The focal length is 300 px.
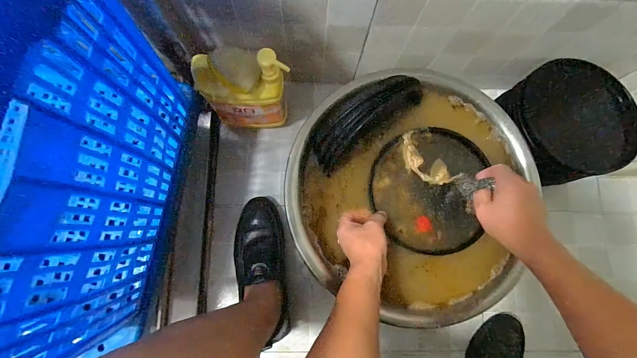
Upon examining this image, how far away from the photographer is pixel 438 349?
2.154 feet

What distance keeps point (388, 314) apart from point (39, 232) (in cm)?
48.8

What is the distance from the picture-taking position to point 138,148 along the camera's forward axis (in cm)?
34.3

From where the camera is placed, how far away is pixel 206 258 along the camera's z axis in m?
0.630

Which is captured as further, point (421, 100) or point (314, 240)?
point (421, 100)

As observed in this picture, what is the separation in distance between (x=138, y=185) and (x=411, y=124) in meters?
0.468

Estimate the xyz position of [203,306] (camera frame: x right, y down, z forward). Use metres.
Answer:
(-0.234, 0.260, 0.609)

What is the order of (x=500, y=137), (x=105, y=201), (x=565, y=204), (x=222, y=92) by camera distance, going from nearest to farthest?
(x=105, y=201), (x=222, y=92), (x=500, y=137), (x=565, y=204)

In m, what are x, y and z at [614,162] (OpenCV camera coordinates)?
(0.594, -0.034, 0.600)

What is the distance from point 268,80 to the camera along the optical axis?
48.9 centimetres

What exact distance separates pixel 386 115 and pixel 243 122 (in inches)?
11.56

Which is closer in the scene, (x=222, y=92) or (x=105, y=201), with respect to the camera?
(x=105, y=201)

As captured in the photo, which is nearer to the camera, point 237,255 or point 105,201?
point 105,201

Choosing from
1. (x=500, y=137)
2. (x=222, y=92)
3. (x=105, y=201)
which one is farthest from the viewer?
(x=500, y=137)

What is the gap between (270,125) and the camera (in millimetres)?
653

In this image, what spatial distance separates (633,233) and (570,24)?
1.741 feet

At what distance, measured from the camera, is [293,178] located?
1.748ft

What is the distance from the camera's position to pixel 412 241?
547 millimetres

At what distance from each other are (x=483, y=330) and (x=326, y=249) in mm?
394

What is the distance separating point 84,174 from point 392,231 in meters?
0.458

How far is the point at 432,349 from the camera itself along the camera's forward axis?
2.165ft

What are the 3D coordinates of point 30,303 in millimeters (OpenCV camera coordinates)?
(-226, 98, 235)

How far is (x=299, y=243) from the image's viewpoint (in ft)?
1.691
